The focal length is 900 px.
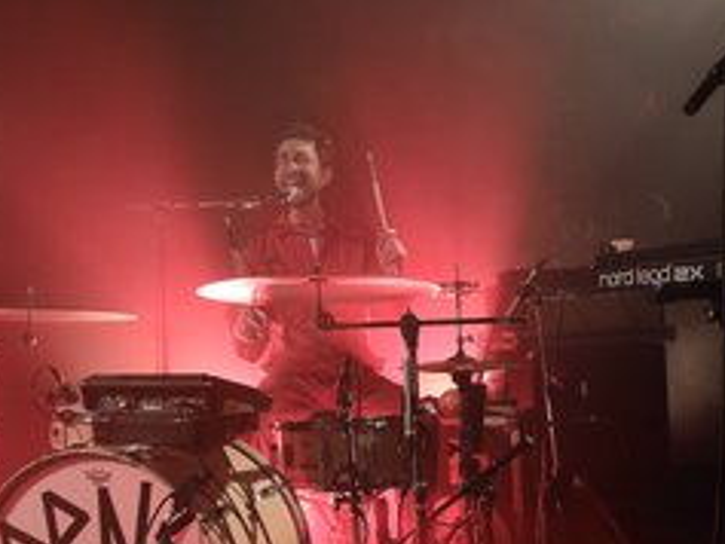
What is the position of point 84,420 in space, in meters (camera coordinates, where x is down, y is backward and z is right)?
(0.58, -3.43, -1.09)

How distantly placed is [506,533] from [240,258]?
222 centimetres

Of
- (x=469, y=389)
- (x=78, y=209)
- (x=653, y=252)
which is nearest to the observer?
(x=653, y=252)

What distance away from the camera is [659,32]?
7515mm

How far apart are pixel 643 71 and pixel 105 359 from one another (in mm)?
4921

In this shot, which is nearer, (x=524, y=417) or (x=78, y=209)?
(x=524, y=417)

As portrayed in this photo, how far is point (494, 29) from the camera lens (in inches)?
305

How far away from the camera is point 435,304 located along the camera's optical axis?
23.8 feet

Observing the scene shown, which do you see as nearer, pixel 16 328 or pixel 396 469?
pixel 396 469

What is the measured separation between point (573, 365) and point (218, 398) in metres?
2.82

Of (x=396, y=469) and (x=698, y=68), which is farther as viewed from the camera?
(x=698, y=68)

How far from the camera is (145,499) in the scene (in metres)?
3.18

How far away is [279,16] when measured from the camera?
7251 millimetres

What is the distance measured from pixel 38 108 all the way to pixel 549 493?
4451 mm

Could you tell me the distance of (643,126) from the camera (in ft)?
25.3

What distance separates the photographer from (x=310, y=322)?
5264 millimetres

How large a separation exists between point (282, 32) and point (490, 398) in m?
3.88

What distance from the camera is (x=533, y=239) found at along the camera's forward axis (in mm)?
7771

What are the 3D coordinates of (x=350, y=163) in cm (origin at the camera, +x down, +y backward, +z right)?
(-89, -748, -11)

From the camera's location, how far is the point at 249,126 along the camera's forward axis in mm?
7095

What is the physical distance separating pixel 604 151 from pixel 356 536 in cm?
509

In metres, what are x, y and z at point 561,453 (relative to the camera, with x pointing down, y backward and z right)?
(1.00, -4.94, 1.07)

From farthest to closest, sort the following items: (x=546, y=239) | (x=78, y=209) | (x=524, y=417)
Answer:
(x=546, y=239) → (x=78, y=209) → (x=524, y=417)
